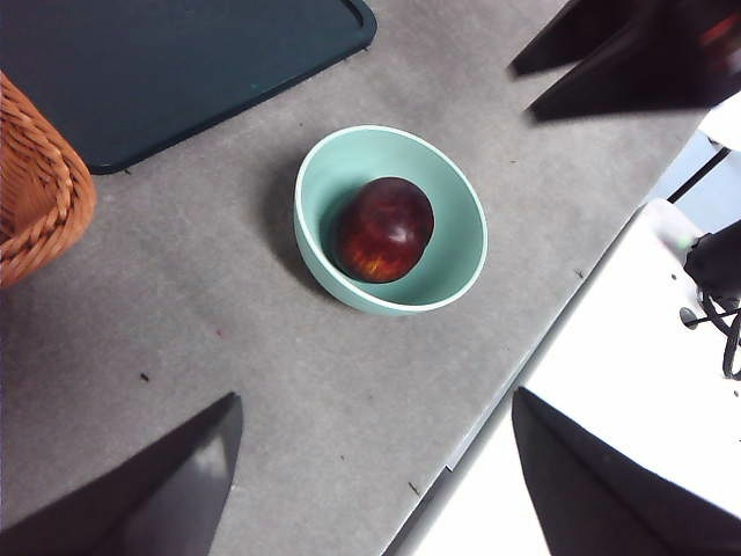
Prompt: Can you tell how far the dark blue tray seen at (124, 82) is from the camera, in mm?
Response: about 324 mm

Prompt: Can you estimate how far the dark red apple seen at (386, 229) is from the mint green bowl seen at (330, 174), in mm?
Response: about 64 mm

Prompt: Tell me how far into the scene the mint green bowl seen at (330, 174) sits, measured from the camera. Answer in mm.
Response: about 333 mm

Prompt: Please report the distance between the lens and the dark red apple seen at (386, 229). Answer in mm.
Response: about 296 mm

